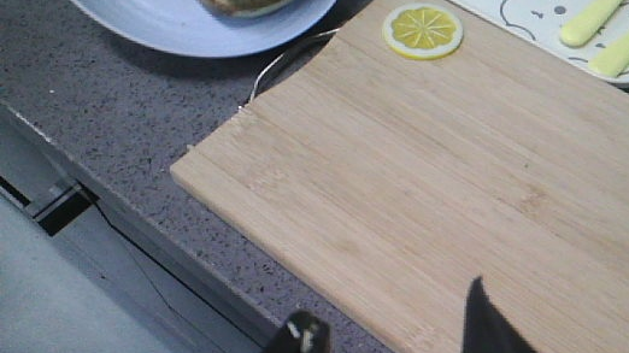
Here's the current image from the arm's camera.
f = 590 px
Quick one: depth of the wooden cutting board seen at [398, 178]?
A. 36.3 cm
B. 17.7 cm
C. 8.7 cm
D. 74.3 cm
A

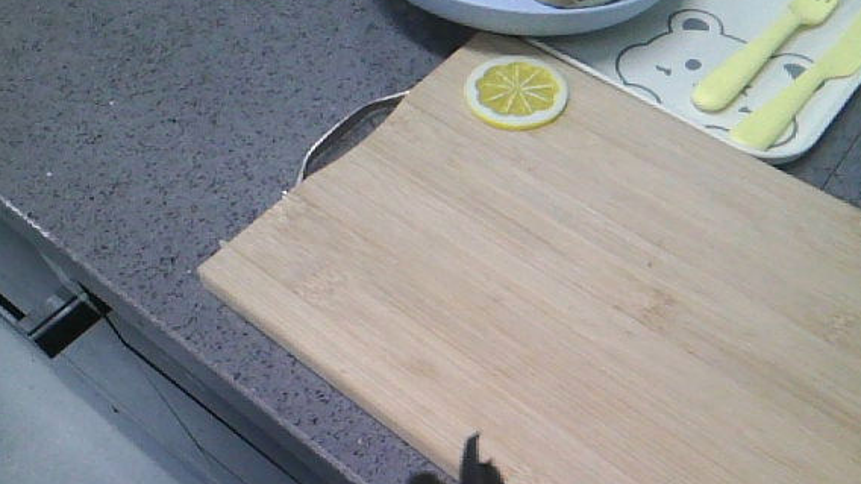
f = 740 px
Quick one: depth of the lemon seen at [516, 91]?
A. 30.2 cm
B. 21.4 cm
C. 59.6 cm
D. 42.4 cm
D

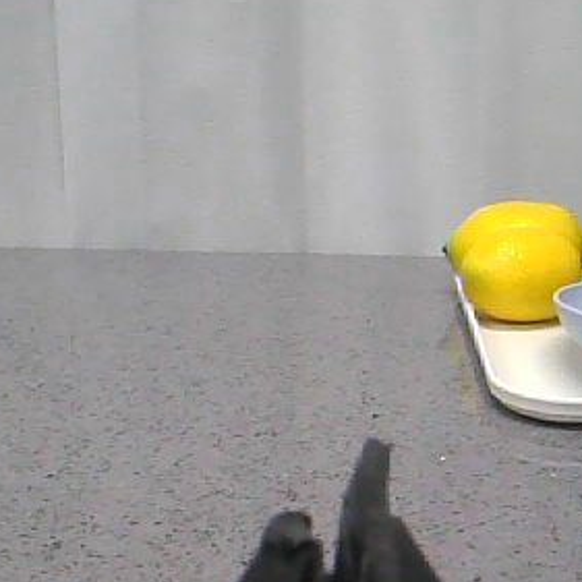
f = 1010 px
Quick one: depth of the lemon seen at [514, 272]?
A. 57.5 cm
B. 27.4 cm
A

